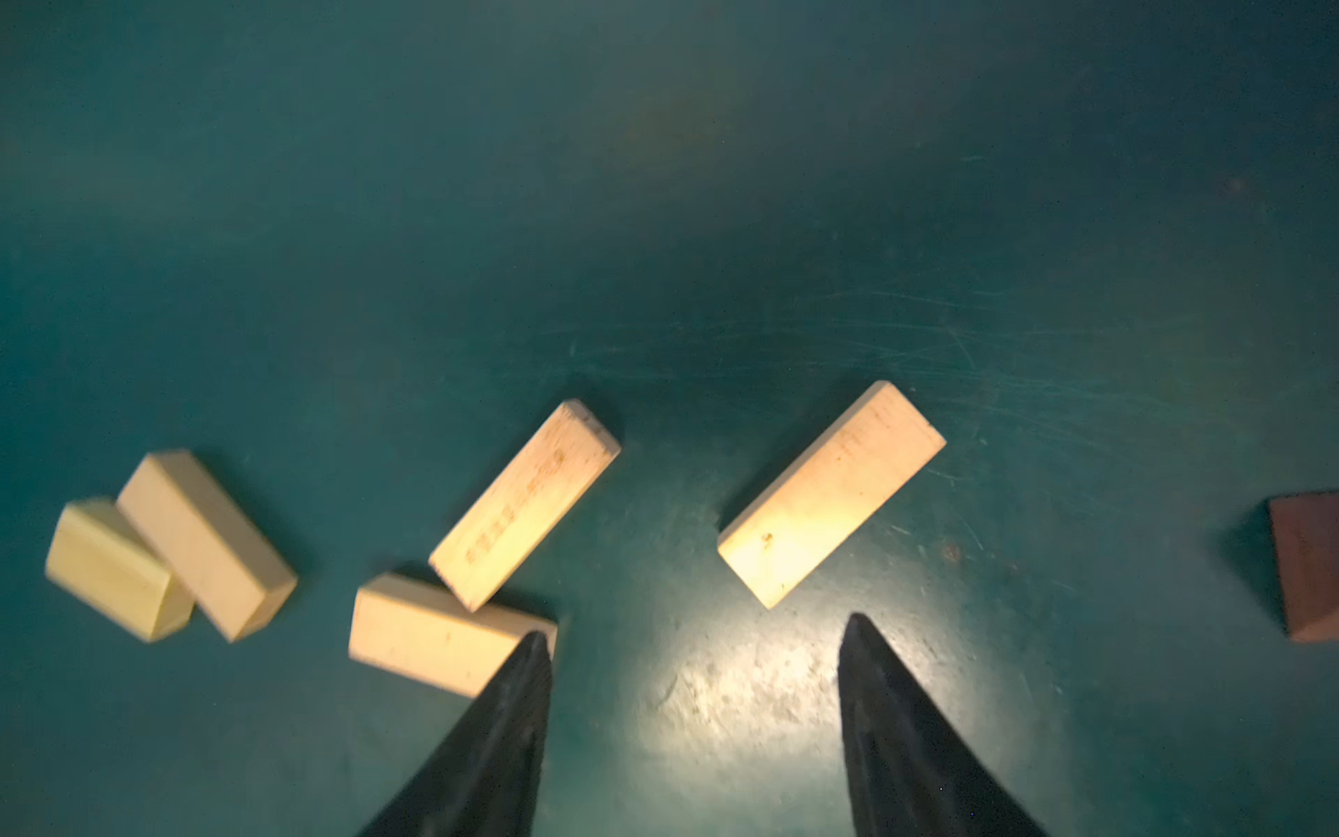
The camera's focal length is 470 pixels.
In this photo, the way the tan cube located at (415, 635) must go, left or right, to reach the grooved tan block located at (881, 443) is right.
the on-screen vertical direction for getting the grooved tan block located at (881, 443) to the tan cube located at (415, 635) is down
